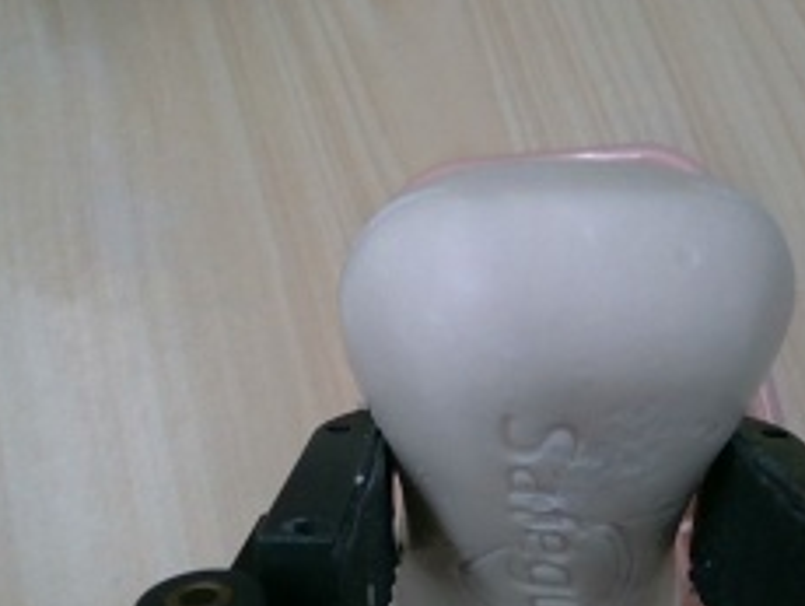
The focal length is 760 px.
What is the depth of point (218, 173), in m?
0.219
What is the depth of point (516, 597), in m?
0.088
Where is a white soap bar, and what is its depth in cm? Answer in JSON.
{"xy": [568, 292], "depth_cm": 6.8}
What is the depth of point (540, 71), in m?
0.234
